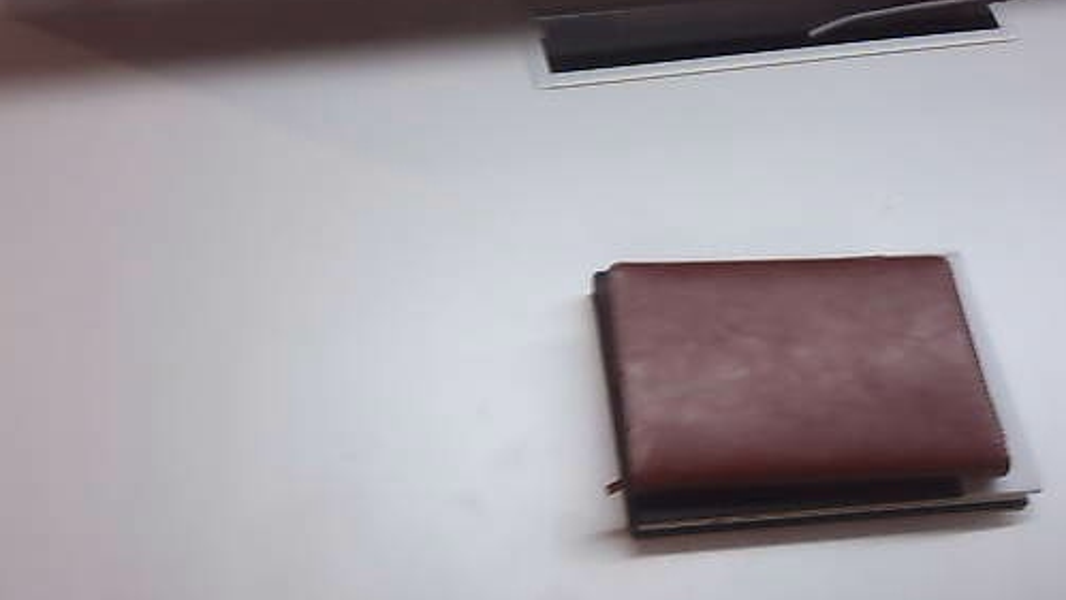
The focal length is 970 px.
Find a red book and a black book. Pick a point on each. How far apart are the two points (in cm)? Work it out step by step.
Red book: at (802, 374), depth ≈ 57.0 cm
Black book: at (829, 511), depth ≈ 56.1 cm
Difference in the image plane ≈ 8.1 cm
Depth difference = 57.0 - 56.1 = 0.9 cm
Total distance = sqrt(difference in the image plane^2 + depth difference^2) = sqrt(8.1^2 + 0.9^2) = 8.1 cm
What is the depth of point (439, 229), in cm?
65.6
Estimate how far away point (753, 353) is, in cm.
57.5
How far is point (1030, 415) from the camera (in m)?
0.62
